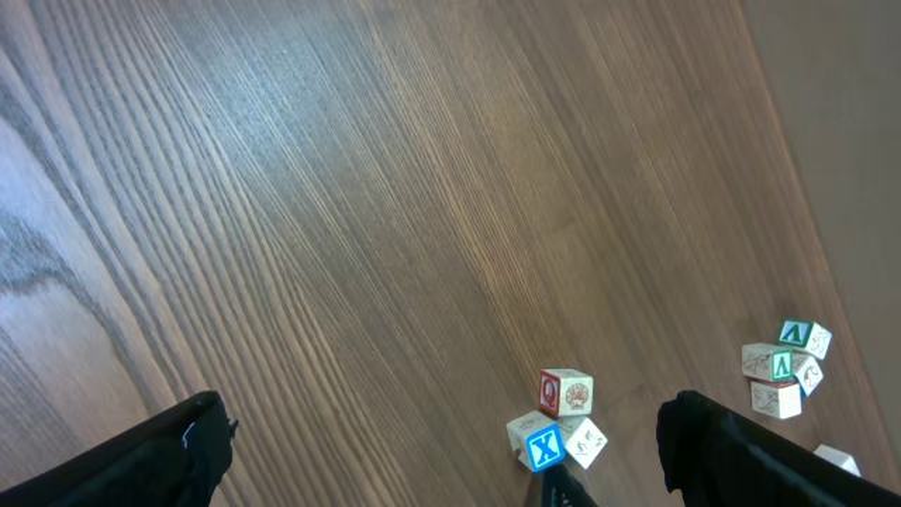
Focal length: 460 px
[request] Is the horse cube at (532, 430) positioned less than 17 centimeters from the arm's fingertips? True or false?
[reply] False.
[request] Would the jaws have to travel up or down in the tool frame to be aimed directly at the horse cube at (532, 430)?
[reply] Down.
